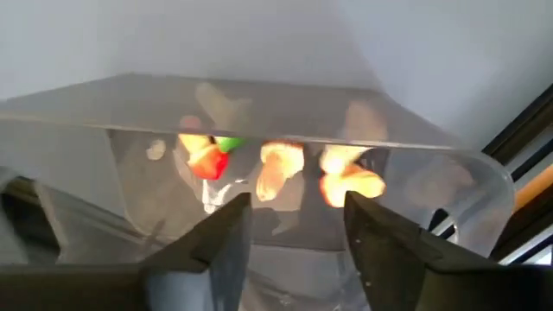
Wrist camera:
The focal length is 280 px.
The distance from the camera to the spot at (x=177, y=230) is 22.9 cm.
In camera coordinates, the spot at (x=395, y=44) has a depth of 14.4 cm.
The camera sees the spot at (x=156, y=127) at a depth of 9.1 cm.
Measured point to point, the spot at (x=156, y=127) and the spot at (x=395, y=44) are 12.3 cm apart.
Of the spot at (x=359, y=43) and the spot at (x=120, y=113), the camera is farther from the spot at (x=359, y=43).
